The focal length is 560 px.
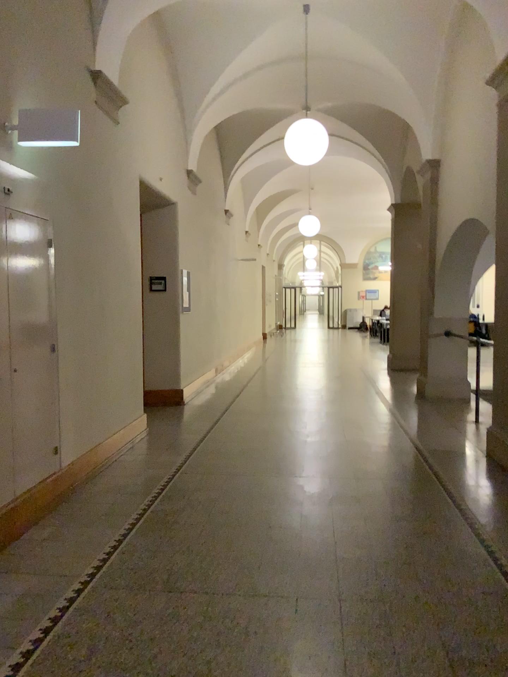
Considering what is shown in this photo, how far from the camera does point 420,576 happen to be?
9.18 ft

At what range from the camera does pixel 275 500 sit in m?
3.86

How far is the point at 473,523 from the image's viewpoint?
3.43 meters

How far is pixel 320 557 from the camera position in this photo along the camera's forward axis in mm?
2994

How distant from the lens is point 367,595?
263cm

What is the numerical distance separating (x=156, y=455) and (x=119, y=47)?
3563 mm

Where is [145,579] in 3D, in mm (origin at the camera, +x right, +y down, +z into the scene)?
(-531, 1227, 2775)

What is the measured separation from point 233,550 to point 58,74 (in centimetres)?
341

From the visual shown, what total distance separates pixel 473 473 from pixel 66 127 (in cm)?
378

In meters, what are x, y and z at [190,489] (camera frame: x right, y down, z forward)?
(-0.45, 1.15, 4.06)

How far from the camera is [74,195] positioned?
4.27 m

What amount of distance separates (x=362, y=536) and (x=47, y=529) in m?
1.89

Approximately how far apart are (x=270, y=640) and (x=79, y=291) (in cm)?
298

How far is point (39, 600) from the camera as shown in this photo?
8.52ft

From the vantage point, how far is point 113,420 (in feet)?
16.3

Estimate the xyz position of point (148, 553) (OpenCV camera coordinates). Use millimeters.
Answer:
(-572, 1210, 3062)

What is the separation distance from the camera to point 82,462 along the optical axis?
430 centimetres

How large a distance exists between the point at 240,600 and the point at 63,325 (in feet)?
7.58
